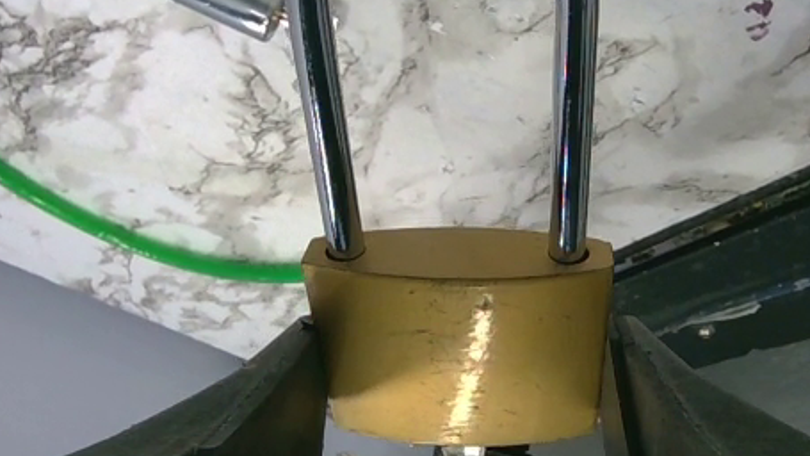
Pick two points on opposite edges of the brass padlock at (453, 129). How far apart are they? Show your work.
True size ≈ 4.7 cm
Opposite edges: (312, 137), (592, 122)
Size in pixels = √((592 − 312)² + (137 − 122)²) = 280 px
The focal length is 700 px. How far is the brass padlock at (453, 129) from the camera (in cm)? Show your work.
Distance from the camera = focal length × true size / size in pixels = 700 × 4.7 / 280 = 11.8 cm
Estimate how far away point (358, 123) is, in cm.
36.2
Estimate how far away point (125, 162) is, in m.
0.426
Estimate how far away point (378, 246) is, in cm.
13.1
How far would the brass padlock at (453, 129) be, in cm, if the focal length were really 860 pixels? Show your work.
Distance from the camera = focal length × true size / size in pixels = 860 × 4.7 / 280 = 14.4 cm
